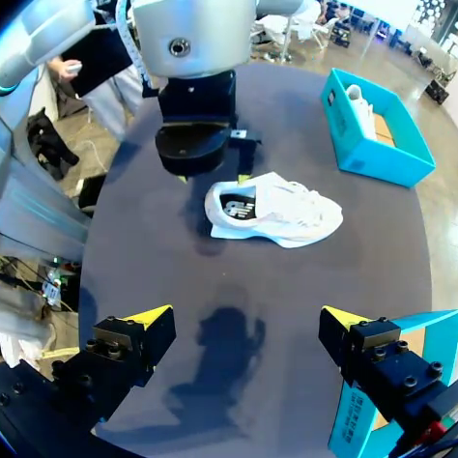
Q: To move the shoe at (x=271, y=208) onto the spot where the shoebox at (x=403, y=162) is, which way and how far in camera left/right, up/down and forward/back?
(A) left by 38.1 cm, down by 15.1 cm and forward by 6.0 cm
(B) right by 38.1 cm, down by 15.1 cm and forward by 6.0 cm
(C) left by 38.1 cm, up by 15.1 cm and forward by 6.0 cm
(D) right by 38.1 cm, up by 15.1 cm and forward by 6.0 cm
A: (D) right by 38.1 cm, up by 15.1 cm and forward by 6.0 cm
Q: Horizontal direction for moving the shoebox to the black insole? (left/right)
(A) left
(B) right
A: (A) left
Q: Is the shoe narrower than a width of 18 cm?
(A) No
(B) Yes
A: (B) Yes
